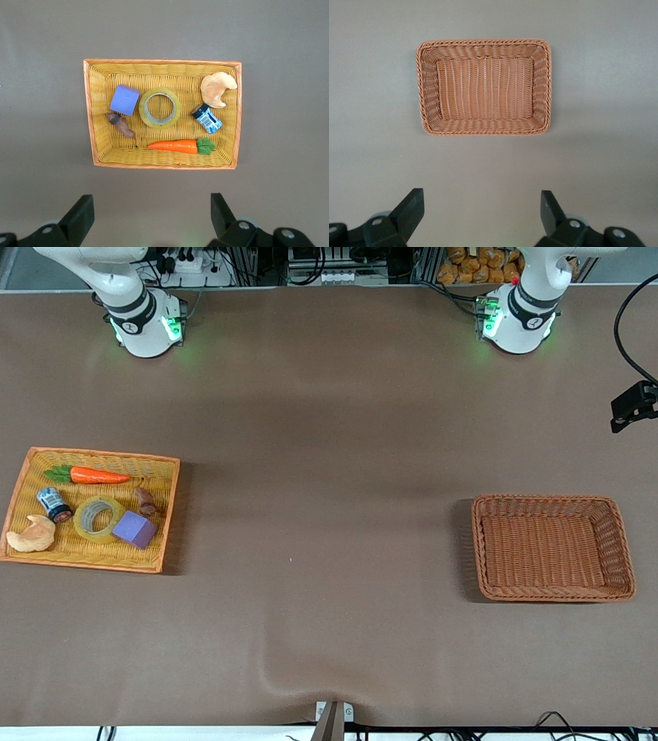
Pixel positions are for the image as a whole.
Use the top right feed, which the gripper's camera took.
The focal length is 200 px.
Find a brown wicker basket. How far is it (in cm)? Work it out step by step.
Location: (483, 45)
Endpoints: (418, 87), (551, 87)
Apparent size = 551 - 418 = 133 px
True size ≈ 34.6 cm
Depth = focal length * true size / apparent size = 200 * 34.6 / 133 = 52.0 cm
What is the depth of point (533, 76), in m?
0.564
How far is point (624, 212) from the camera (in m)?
0.637
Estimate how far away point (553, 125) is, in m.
0.593
